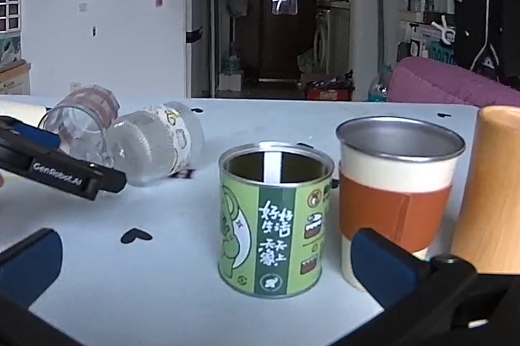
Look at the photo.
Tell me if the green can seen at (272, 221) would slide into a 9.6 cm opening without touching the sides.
Yep.
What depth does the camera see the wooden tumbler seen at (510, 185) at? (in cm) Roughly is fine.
It's about 22 cm away.
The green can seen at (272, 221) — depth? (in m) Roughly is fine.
Around 0.25 m.
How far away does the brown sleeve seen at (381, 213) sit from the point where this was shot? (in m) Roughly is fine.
I'd estimate 0.24 m.
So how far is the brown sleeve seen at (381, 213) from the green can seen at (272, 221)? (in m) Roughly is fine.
Roughly 0.06 m in a straight line.
